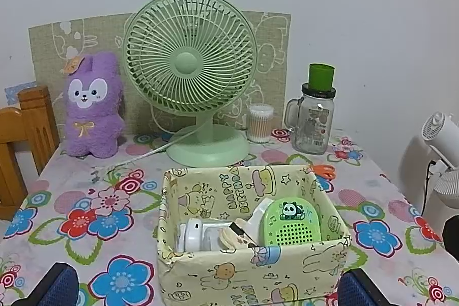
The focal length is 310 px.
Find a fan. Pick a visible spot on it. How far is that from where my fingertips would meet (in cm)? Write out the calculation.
Where the fingertips would meet: at (205, 258), depth ≈ 13.1 cm
Fan: at (190, 47), depth ≈ 43.6 cm
Forward = object depth - fingertip depth = 43.6 - 13.1 = 30.5 cm
Right of the fingertips ≈ -2.3 cm
Down from the fingertips ≈ -22.7 cm
Total distance = √(forward² + right² + down²) = √(30.5² + (-2.3)² + (-22.7)²) = 38.1 cm
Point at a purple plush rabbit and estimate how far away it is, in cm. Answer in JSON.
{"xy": [93, 90], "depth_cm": 59.1}
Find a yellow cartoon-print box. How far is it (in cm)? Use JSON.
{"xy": [268, 274], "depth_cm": 29.6}
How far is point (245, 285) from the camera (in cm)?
30.2
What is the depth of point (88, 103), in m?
0.588
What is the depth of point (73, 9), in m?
0.563
